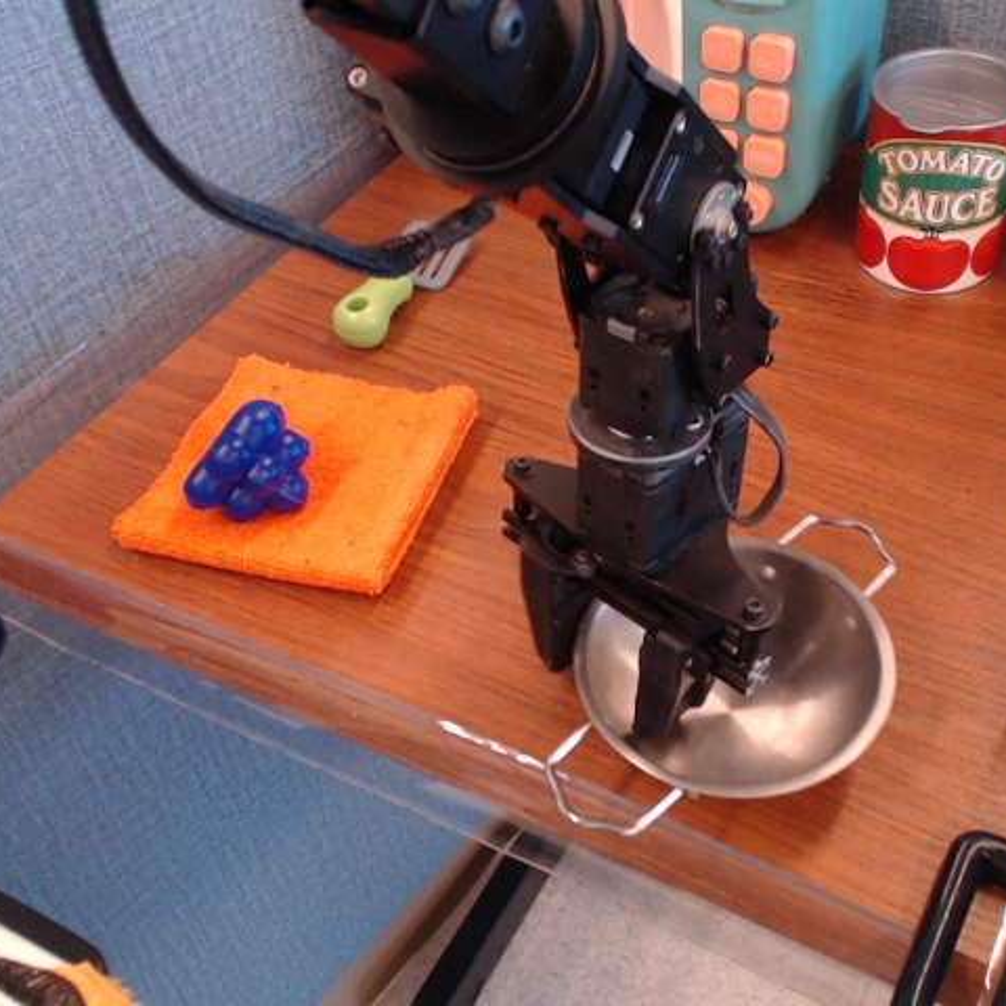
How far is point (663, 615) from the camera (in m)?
0.38
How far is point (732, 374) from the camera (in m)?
0.34
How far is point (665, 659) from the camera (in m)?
0.37
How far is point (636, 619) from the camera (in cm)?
38.6
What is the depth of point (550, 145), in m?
0.23
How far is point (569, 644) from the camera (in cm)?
42.1
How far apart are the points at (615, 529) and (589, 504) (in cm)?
1.1
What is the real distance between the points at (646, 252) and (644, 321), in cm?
4.1
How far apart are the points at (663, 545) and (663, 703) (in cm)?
4.9
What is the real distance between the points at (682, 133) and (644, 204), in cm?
1.8
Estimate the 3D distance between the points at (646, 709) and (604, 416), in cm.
9.9
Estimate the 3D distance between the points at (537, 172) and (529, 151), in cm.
0.6
